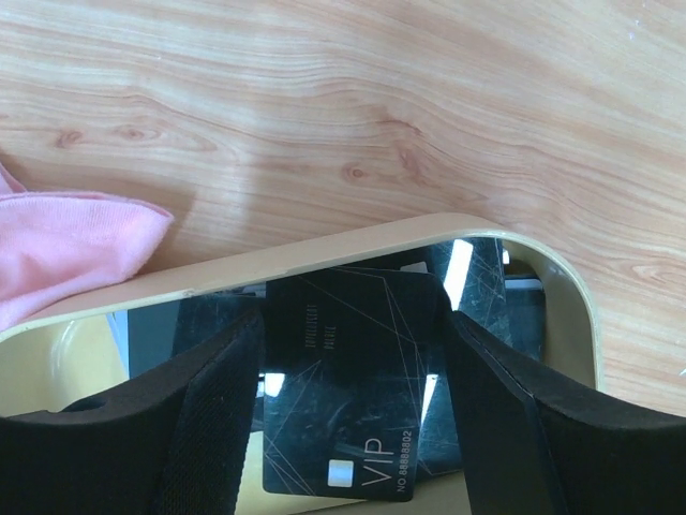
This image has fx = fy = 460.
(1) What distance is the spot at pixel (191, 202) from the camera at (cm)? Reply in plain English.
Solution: Somewhere near 16.2 centimetres.
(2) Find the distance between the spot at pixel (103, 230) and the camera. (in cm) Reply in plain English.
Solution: 14.9 centimetres.
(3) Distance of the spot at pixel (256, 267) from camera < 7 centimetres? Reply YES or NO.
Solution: NO
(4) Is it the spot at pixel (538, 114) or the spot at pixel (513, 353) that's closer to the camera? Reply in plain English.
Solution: The spot at pixel (513, 353), it seems.
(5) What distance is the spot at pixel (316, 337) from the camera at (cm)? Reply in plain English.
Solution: Somewhere near 15.1 centimetres.
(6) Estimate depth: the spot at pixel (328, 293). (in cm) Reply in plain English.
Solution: It's roughly 14.7 centimetres from the lens.
